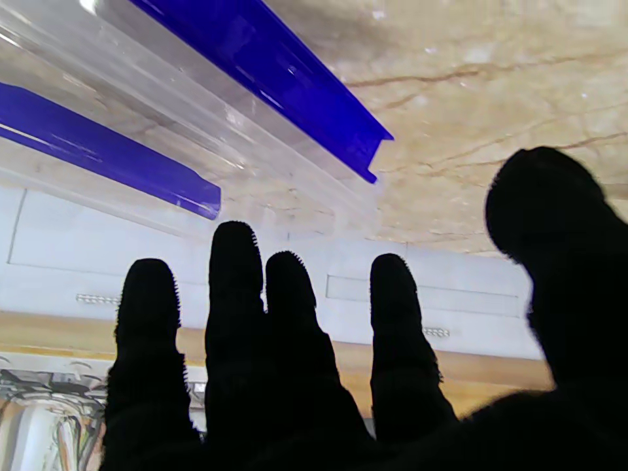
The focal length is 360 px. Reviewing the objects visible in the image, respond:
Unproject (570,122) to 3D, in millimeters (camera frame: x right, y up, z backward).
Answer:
(139, 61, -192)

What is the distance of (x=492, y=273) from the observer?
1.504 ft

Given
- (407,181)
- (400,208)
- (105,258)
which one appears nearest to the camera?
(407,181)

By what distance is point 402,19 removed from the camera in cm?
14.5

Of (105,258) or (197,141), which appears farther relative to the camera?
(105,258)

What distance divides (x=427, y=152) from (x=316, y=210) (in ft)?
0.481

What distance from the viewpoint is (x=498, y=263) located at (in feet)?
1.511

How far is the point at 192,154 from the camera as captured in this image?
0.271m

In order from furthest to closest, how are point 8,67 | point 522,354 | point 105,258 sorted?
point 522,354 → point 105,258 → point 8,67

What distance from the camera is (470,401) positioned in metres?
0.415

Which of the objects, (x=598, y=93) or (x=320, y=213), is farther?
(x=320, y=213)

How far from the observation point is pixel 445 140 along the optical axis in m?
0.221

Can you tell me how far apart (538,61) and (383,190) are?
0.151 metres

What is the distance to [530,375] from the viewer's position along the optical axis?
0.433 meters

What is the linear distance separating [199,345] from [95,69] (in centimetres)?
29.6

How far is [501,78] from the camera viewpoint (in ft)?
0.551

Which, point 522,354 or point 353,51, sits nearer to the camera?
point 353,51

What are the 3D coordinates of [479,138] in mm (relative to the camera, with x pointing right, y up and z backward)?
(99, 59, -215)

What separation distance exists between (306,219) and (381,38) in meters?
0.242

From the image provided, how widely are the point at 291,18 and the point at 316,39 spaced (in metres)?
0.014

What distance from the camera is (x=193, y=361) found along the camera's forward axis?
39.2cm

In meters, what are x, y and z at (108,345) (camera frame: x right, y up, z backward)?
(-0.220, -0.118, -0.381)
